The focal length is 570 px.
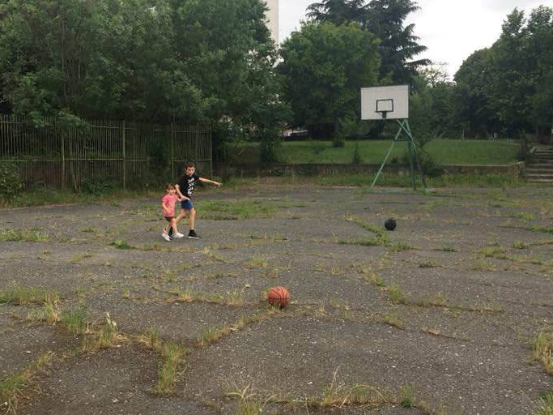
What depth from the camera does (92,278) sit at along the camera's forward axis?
6.62 meters

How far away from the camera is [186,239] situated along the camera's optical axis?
9906 millimetres

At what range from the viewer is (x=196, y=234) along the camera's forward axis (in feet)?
33.9

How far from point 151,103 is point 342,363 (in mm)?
17441

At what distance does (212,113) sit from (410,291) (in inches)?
698

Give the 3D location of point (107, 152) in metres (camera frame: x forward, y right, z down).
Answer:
(18.90, -5.61, -1.81)

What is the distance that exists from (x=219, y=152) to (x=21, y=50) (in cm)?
1059

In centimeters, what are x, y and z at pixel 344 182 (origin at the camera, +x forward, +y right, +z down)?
(2555, 303, -110)

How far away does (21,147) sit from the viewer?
16.3 meters

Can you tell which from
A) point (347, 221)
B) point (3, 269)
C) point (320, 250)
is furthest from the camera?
point (347, 221)

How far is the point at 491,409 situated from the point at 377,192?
18.1 meters

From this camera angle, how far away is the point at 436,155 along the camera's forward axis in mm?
28916

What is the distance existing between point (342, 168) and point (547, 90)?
32.6 ft

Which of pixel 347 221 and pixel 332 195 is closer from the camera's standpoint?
pixel 347 221

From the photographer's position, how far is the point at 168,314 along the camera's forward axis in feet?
17.0

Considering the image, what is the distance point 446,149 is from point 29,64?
21.4 m

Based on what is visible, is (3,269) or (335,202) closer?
(3,269)

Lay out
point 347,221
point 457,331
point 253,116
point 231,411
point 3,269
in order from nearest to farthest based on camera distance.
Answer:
point 231,411 < point 457,331 < point 3,269 < point 347,221 < point 253,116

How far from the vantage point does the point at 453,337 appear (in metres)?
4.59

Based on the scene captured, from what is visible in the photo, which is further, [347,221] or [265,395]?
[347,221]

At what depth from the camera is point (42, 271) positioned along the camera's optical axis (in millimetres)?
7005

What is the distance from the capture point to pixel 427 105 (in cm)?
3034

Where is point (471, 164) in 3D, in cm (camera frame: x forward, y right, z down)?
(2675, 906, -201)
